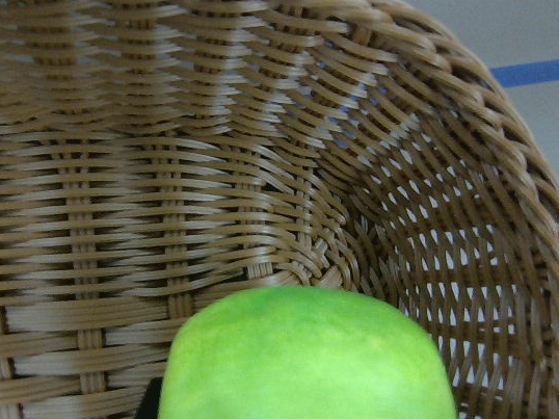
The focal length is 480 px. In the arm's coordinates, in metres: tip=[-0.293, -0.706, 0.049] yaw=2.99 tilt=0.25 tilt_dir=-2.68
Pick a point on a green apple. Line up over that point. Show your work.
Green apple: at (286, 377)
Where the gripper would land: (260, 368)
Offset right in the picture ≈ -0.012 m (measured parallel to the ground, though from here the point appears right of the landing spot)
Offset up in the picture ≈ 0.020 m
Picture right, in the arm's axes = (cos(yaw), sin(yaw)) = (cos(2.99), sin(2.99)) = (-0.989, 0.151)
Picture up, in the arm's axes = (-sin(yaw), cos(yaw)) = (-0.151, -0.989)
Move = offset right · picture right + offset up · picture up = -0.012 · (-0.989, 0.151) + 0.020 · (-0.151, -0.989) = (0.009, -0.022) m
Target = tip + move = (-0.293, -0.706) + (0.009, -0.022) = (-0.284, -0.728) m
Distance to move = √(0.009² + (-0.022)²) = 0.024 m
Lined up before moving (within 0.02 m)? 0.024 ≥ 0.02, so no
